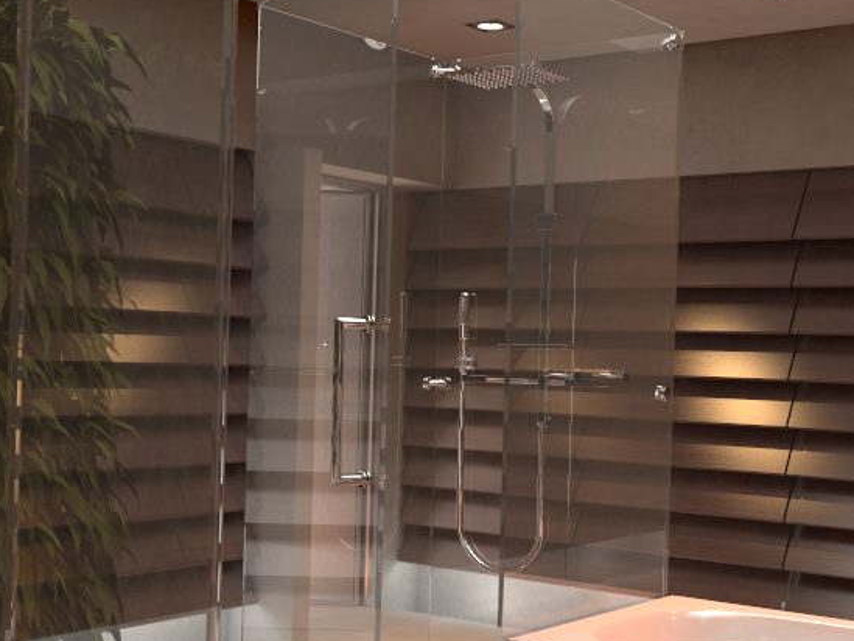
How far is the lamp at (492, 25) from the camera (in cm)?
540.9
